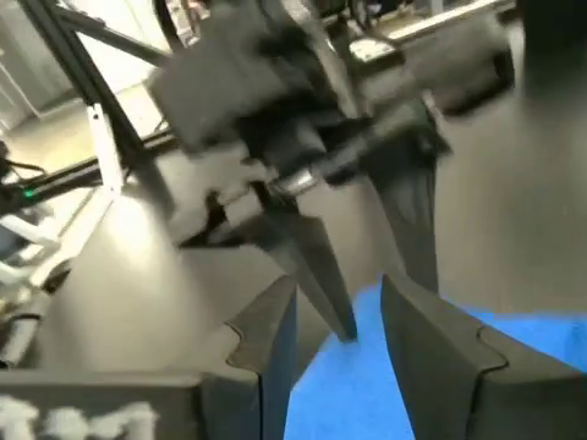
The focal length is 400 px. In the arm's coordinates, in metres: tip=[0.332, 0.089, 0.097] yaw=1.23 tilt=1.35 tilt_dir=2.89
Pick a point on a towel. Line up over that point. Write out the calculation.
Towel: at (568, 339)
Spot straight below the gripper: below the image
Error right in the image ≈ 0.074 m
Error up in the image ≈ 0.030 m
Image right, in the arm's axes = (cos(yaw), sin(yaw)) = (cos(1.23), sin(1.23)) = (0.334, 0.942)
Image up, in the arm's axes = (-sin(yaw), cos(yaw)) = (-0.942, 0.334)
Move = error right · image right + error up · image up = 0.074 · (0.334, 0.942) + 0.030 · (-0.942, 0.334) = (-0.004, 0.080) m
Goal = tip + move = (0.332, 0.089) + (-0.004, 0.080) = (0.328, 0.169) m
Distance to move = √((-0.004)² + 0.080²) = 0.080 m
Already lined up (within 0.02 m)? 0.080 ≥ 0.02, so no
